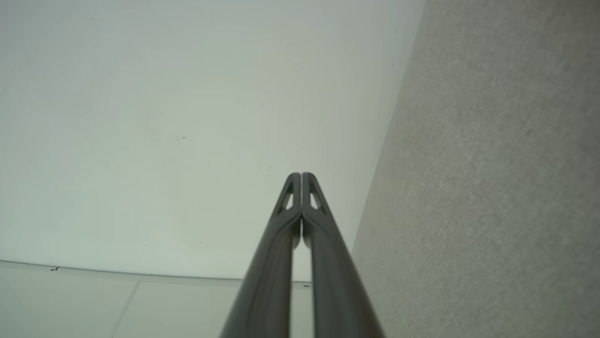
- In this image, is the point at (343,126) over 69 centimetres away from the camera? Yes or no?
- no
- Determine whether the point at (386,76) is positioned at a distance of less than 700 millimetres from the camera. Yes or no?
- yes
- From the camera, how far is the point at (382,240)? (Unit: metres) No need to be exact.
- It's about 0.35 metres away.
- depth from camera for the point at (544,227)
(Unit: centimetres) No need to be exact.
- I'd say 12 centimetres.
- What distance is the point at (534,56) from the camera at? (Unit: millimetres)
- The camera is 128 millimetres from the point at (534,56).
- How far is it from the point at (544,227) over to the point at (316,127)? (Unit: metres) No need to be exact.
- 0.45 metres or so.
